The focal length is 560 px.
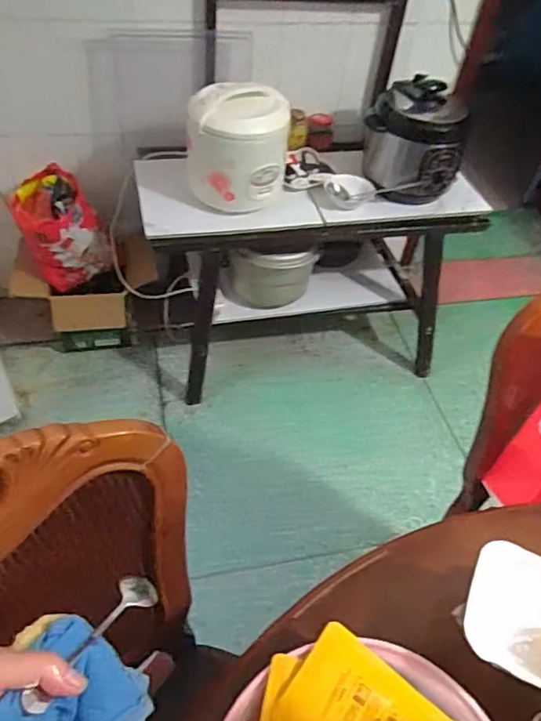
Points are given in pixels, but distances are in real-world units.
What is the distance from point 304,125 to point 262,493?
109.2cm

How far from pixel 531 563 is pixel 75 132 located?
1544 millimetres

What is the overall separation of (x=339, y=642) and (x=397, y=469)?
1.175m

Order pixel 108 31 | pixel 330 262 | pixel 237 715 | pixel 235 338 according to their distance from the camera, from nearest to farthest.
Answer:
pixel 237 715 → pixel 108 31 → pixel 330 262 → pixel 235 338

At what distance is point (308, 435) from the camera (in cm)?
175.1

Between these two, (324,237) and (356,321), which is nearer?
(324,237)

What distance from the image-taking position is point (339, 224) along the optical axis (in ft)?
5.000

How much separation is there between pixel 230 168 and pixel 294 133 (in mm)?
363

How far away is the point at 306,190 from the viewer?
61.86 inches

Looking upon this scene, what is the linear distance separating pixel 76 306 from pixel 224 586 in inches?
35.90

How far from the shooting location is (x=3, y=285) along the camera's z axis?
1.759 meters

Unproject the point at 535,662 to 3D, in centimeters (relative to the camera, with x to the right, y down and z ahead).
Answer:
(25.9, 29.6, 55.1)

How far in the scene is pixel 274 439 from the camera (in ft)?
5.659

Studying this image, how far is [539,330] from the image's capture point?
2.673 feet

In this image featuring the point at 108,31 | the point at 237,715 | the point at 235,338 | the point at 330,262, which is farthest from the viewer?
the point at 235,338

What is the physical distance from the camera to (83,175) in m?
1.661

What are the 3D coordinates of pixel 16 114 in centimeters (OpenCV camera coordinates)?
(-69.7, -67.8, 154.8)

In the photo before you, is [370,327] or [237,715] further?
[370,327]

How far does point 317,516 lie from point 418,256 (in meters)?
1.276

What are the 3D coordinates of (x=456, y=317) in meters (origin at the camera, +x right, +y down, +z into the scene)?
(0.717, -0.165, 2.168)

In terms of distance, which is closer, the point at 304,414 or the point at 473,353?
the point at 304,414

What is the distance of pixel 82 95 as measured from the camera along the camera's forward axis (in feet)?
4.987

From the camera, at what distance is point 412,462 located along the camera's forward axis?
1.750 m
